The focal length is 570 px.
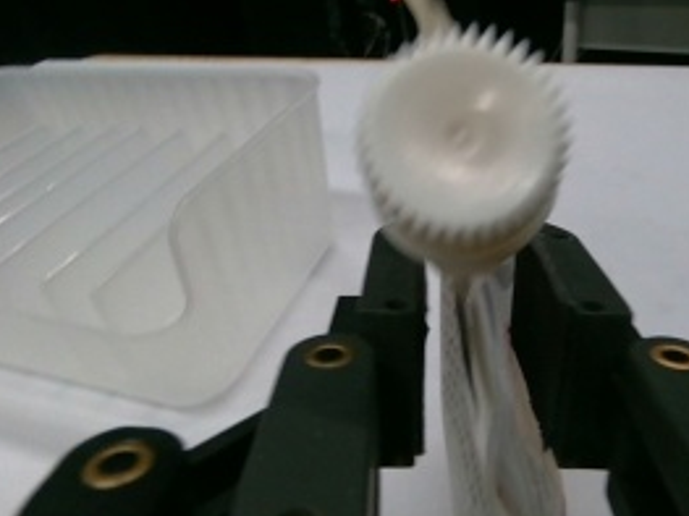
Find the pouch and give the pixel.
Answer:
(493,454)

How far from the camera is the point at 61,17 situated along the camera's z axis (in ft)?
4.270

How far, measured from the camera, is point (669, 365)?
0.063 metres

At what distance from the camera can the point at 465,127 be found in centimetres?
7.0

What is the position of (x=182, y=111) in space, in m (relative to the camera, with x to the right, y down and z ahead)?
(-0.084, -0.078, 0.312)

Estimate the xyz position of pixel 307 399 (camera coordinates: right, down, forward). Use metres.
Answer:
(-0.004, 0.016, 0.064)

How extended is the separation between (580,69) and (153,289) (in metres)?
0.370

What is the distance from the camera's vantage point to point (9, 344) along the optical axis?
0.840 feet

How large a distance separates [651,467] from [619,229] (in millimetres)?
245

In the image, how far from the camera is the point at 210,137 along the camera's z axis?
0.312 meters

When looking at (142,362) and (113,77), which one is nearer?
(142,362)

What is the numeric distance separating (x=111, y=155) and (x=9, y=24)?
3.776ft

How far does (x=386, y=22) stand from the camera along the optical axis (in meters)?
1.823

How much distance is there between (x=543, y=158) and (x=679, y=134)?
33.3cm

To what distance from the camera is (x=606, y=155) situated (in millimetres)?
333

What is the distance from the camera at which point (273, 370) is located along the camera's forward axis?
0.252 metres

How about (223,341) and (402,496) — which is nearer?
(402,496)

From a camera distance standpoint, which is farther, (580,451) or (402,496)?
(402,496)
